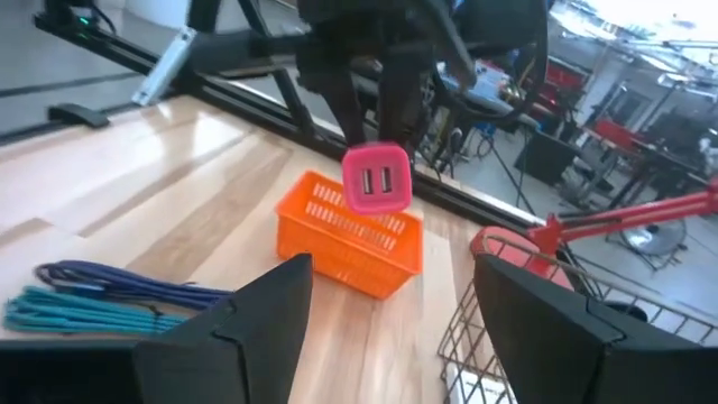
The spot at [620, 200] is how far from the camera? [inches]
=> That's 175.2 in.
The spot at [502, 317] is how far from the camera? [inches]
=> That's 3.5 in.
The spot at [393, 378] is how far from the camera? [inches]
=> That's 12.1 in.
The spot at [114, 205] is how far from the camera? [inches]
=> That's 13.6 in.
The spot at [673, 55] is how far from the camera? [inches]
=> That's 154.3 in.
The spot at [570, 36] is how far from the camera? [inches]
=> That's 162.0 in.
